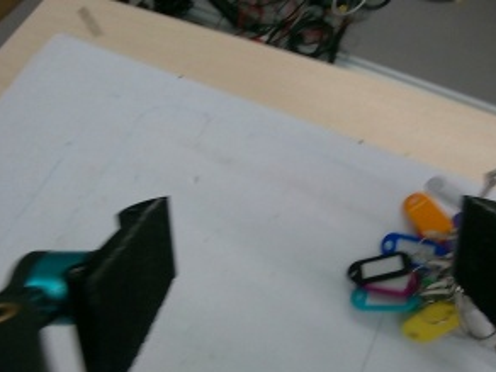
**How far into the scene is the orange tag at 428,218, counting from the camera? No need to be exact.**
~27 centimetres

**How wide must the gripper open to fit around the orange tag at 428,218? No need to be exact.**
~2 centimetres

